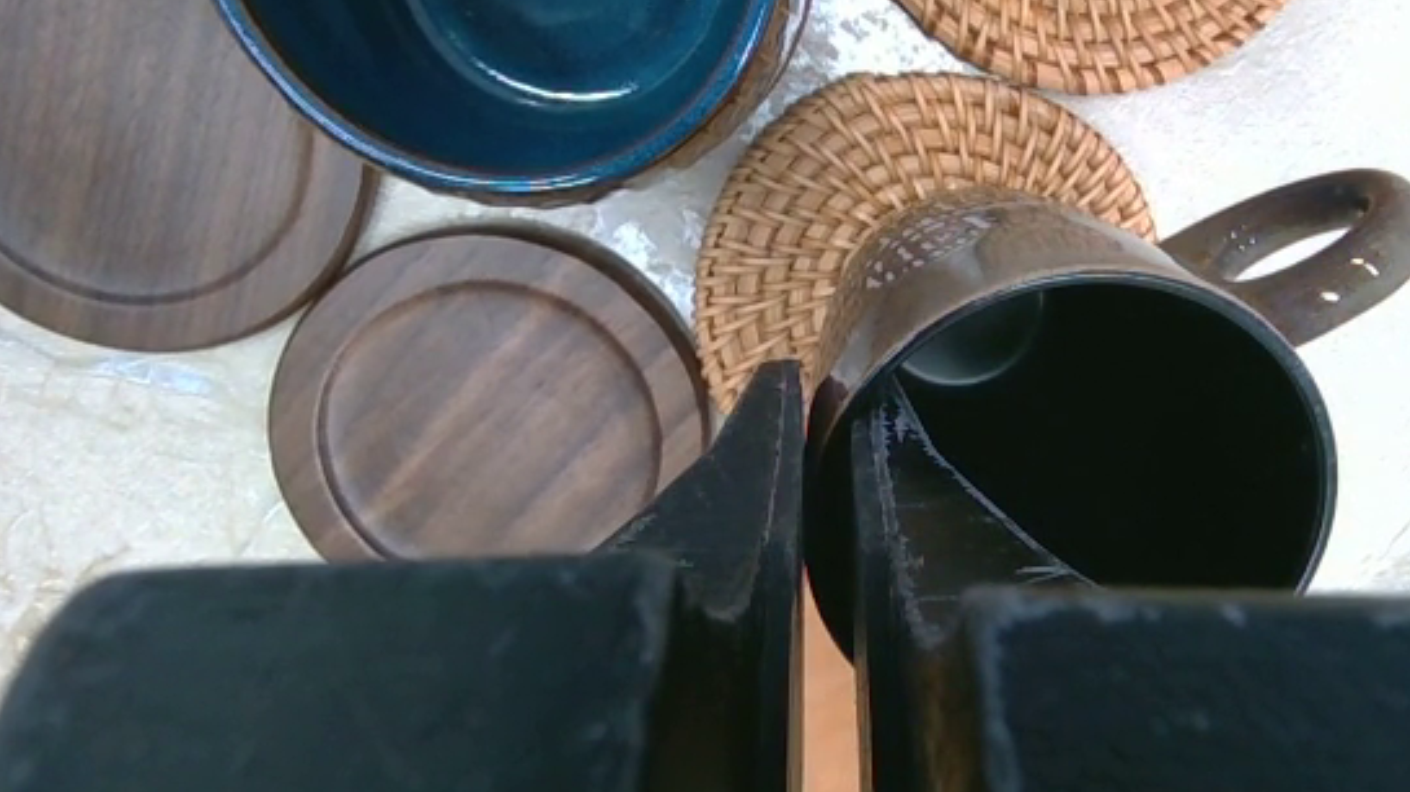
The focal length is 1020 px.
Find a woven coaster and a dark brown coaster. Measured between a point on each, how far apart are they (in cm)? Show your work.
Woven coaster: pixel (867, 146), depth ≈ 20.3 cm
Dark brown coaster: pixel (174, 210), depth ≈ 19.4 cm
Offset across the image ≈ 13.4 cm
Depth offset = 20.3 - 19.4 = 0.9 cm
Total distance = sqrt(offset across the image^2 + depth offset^2) = sqrt(13.4^2 + 0.9^2) = 13.4 cm
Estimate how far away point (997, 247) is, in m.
0.131
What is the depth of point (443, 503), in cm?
21.2
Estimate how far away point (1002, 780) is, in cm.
3.1
